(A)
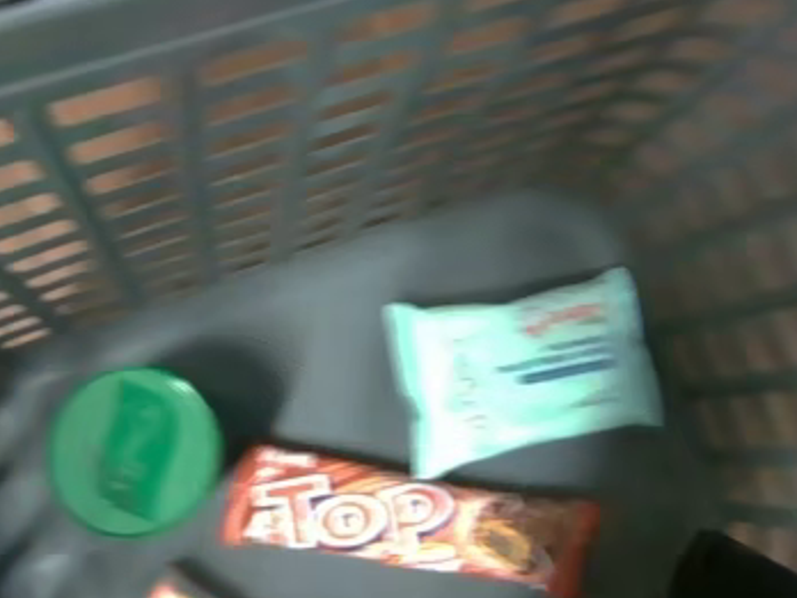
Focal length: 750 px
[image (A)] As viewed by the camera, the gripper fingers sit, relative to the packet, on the left.
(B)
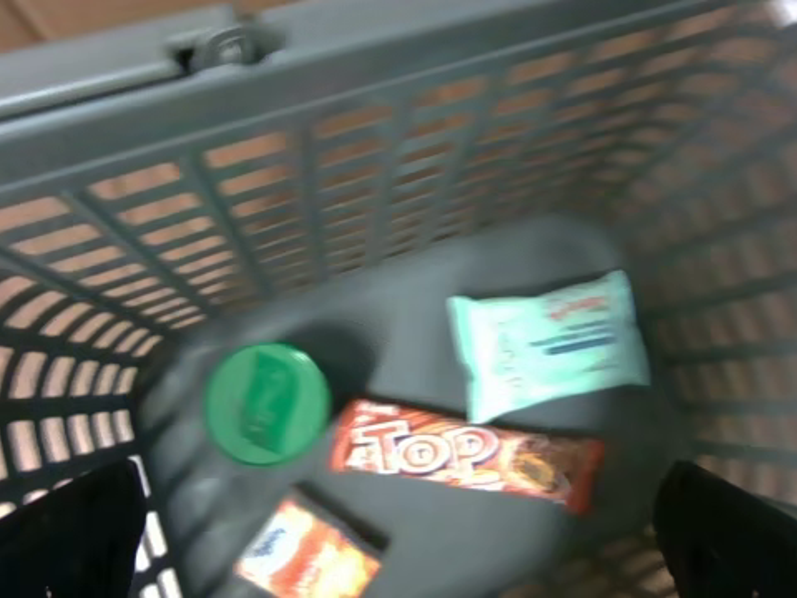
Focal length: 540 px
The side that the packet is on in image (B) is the right.
